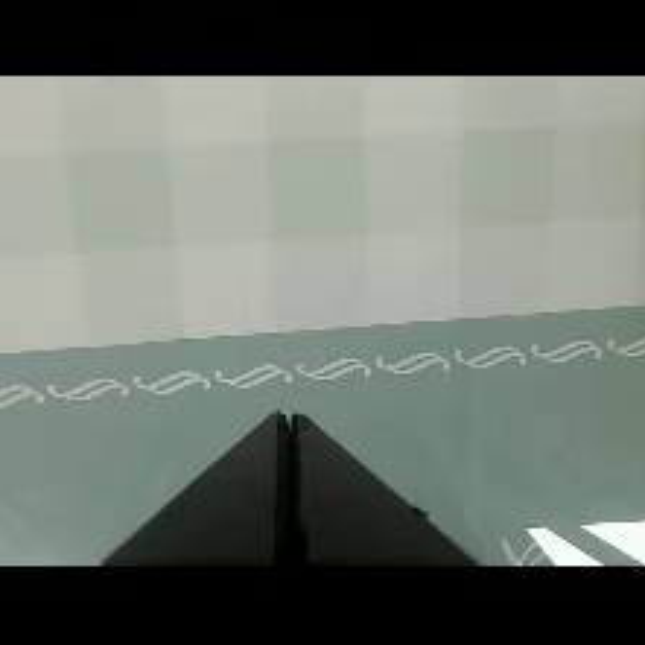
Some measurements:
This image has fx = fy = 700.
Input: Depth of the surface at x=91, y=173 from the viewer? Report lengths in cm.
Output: Close to 27.2 cm.
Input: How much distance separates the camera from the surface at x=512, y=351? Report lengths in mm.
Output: Approximately 310 mm.
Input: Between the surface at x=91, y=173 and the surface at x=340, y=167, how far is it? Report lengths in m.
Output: Looks like 0.098 m.
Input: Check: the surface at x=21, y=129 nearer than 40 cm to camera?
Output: Yes
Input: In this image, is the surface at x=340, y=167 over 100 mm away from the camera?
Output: Yes
